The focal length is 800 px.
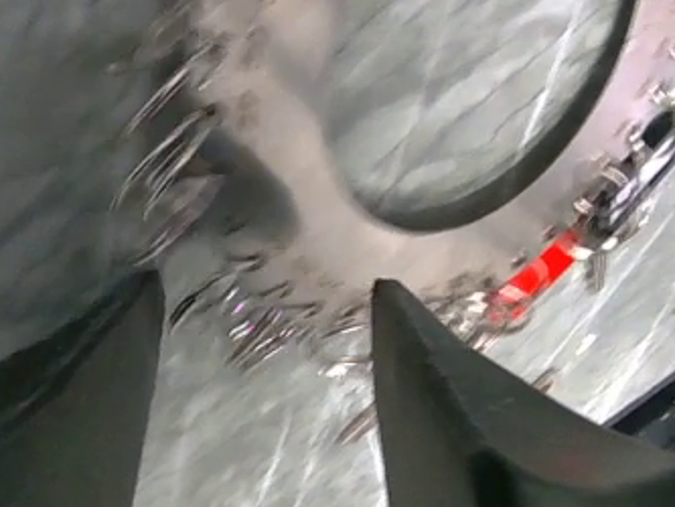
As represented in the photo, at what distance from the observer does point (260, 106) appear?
14.1 cm

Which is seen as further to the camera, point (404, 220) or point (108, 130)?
point (404, 220)

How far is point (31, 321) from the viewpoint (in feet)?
0.457

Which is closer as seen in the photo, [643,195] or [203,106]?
[203,106]

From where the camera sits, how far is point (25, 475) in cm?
7.8

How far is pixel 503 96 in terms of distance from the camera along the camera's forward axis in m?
0.180

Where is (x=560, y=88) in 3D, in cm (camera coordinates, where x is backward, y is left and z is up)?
(-19.1, -5.3, 4.0)

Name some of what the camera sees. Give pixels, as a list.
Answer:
- keyring (459, 9)

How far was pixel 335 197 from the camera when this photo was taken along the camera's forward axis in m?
0.167

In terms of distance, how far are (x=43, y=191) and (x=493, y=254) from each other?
0.128 m

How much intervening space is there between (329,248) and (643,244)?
0.458 feet

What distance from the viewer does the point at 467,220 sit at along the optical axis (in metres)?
0.200

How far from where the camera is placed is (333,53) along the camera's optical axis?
144 millimetres

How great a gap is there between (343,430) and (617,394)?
0.160 meters

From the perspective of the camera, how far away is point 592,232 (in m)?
0.237

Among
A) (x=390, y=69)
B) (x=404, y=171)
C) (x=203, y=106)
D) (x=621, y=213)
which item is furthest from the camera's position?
(x=621, y=213)

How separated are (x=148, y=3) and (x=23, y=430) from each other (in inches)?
2.68

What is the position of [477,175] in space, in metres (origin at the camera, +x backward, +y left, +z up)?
(-0.192, -0.033, 0.019)
